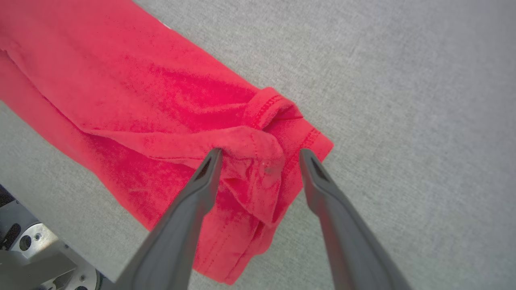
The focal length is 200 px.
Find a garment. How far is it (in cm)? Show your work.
Position in the image: (131, 100)
Edge pixels: (93, 171), (199, 48)
Size in the image = √((199 − 93)² + (171 − 48)²) = 162 px
True size ≈ 12.0 cm
Distance = focal length × true size ÷ size in the image = 200 × 12.0 ÷ 162 = 14.8 cm
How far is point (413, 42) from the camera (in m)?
0.167
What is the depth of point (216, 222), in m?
0.128
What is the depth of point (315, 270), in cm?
13.6
